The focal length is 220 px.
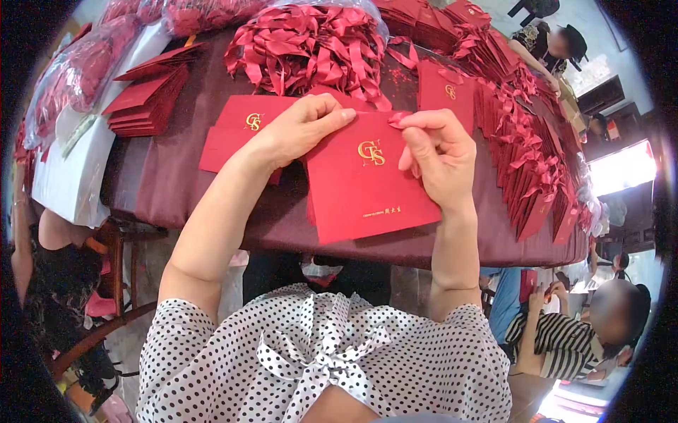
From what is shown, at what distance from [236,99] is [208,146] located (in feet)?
0.311

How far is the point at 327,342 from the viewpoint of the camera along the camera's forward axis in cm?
18.0

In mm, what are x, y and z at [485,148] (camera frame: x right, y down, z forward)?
(343, -147, 406)

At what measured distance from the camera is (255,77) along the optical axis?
0.960 ft

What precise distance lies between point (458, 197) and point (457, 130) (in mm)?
69

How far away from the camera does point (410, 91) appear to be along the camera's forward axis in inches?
14.87

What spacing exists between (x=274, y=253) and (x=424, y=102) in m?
0.475

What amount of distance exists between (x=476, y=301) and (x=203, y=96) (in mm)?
583

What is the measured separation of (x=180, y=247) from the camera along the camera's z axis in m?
0.210

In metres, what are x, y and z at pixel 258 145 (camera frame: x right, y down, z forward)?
(-0.079, -0.065, 0.197)

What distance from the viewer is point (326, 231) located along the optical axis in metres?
0.220

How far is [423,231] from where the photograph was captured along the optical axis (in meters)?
0.335

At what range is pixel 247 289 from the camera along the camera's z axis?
1.640ft

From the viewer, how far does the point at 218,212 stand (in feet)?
0.678

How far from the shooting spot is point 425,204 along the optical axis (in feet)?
0.747

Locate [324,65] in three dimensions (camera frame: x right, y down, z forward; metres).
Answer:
(-0.024, -0.236, 0.294)

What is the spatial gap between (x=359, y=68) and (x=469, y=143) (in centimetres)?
25.1

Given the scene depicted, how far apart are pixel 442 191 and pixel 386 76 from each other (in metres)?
0.321
